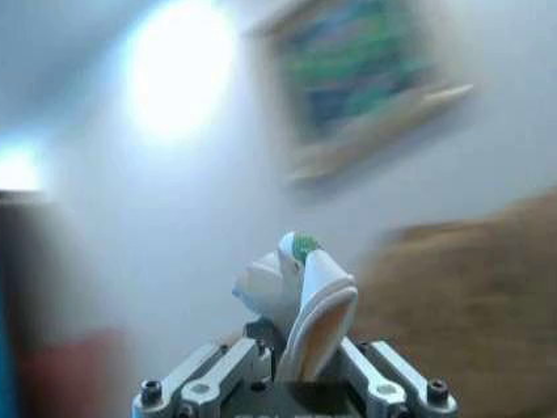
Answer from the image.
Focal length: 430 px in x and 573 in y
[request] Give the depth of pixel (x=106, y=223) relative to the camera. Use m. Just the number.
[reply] 2.470
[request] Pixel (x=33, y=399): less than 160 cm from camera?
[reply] no
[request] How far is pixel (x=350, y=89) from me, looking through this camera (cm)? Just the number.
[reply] 200.9
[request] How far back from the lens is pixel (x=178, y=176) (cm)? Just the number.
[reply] 231.5
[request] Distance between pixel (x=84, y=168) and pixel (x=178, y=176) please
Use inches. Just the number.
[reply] 27.3
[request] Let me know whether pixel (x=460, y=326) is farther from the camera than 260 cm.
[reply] no
